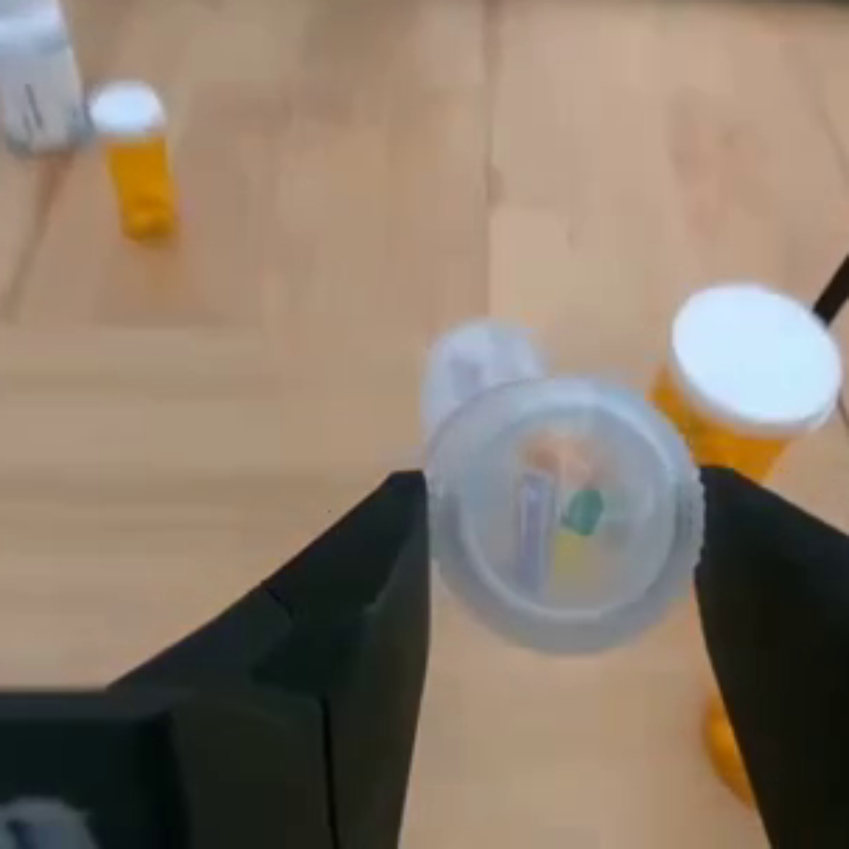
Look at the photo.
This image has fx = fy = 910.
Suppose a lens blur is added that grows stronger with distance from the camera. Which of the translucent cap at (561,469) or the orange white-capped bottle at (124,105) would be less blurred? the translucent cap
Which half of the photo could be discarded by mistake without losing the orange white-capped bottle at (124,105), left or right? right
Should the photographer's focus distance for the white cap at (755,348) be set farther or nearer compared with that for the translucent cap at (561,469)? farther
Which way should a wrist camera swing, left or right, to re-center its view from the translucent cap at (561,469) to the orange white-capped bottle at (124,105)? left
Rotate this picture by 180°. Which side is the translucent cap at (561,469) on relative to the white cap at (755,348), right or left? right
